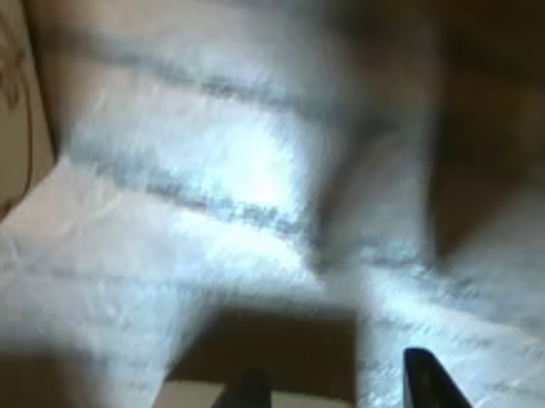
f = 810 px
Can you tell me whether the spot at 302,75 or the spot at 23,262 is closer to the camera?
Answer: the spot at 302,75
Range to the spot at 125,63?
Answer: about 10 centimetres
what is distance between the spot at 511,192 and the spot at 302,75
Answer: about 3 centimetres
How far away does the spot at 511,192 sit from the point where this was shot?
Answer: about 10 centimetres
